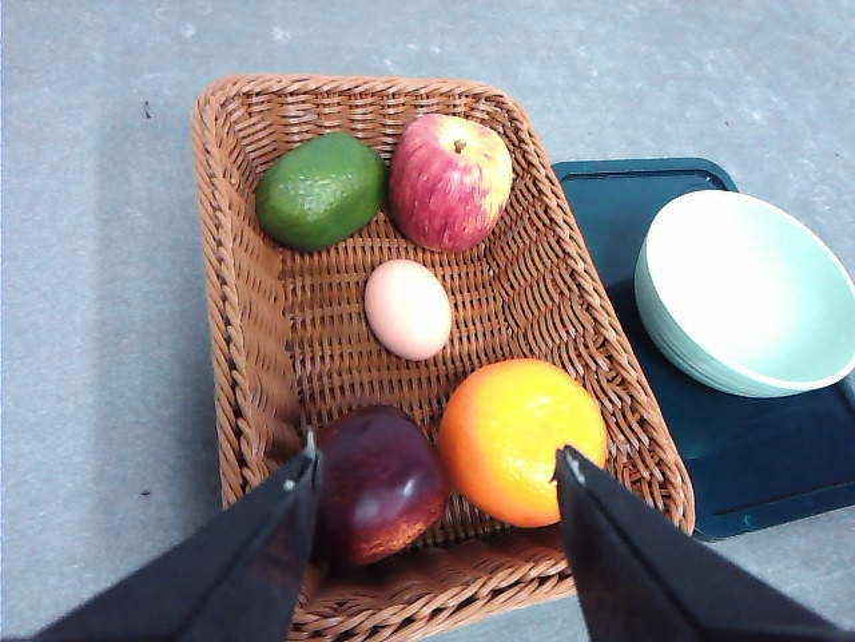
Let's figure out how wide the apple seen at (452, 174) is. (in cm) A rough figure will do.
About 7 centimeters.

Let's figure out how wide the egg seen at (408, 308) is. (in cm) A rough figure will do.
About 4 centimeters.

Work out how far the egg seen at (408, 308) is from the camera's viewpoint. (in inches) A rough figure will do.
The camera is 12 inches from the egg seen at (408, 308).

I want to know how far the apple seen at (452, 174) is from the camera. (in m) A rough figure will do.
Roughly 0.32 meters from the viewpoint.

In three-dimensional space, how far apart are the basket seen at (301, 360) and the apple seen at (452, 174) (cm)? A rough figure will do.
Close to 13 centimeters.

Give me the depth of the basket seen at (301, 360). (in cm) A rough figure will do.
Approximately 32 centimeters.

